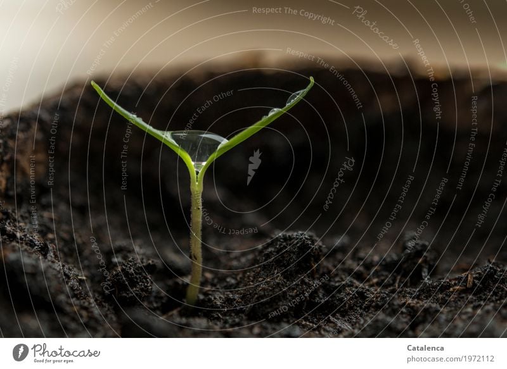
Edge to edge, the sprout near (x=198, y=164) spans 3 cm.
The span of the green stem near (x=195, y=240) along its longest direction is 2 cm.
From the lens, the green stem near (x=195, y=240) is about 10 cm away.
